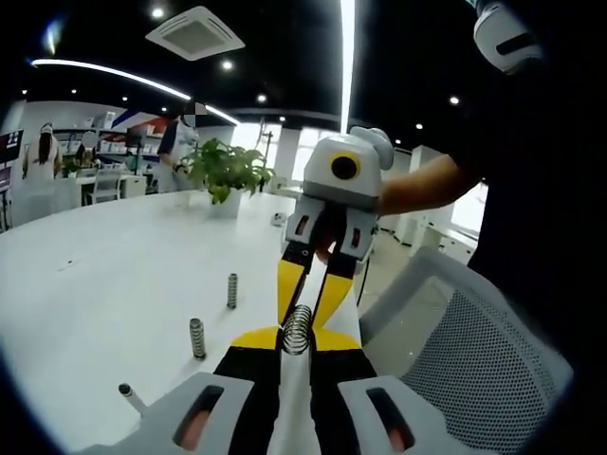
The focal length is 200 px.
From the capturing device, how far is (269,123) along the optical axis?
5.077 m

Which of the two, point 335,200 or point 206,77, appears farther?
point 206,77

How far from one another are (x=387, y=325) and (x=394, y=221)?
553.7cm

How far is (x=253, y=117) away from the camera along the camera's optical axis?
4.854 metres

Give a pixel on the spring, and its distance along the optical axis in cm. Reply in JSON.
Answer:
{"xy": [297, 329], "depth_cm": 11.5}

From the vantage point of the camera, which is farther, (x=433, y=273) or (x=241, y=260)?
(x=241, y=260)

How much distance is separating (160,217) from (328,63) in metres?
3.366

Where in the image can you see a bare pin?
(129, 394)

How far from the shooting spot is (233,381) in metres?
0.051

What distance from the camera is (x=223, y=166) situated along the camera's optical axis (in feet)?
2.386

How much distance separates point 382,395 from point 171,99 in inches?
241.22

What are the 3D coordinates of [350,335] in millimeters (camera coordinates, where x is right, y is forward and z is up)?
(75, 267, -149)

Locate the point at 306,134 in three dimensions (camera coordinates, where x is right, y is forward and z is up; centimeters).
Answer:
(19.3, 507.4, 279.8)

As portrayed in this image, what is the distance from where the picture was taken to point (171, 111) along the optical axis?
12.360 ft

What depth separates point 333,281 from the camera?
0.144m

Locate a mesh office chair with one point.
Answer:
(474, 351)

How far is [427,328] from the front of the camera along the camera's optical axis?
0.684 ft

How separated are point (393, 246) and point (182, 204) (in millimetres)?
4426

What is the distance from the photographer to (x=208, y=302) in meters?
0.277

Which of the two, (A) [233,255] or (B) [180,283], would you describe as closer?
(B) [180,283]
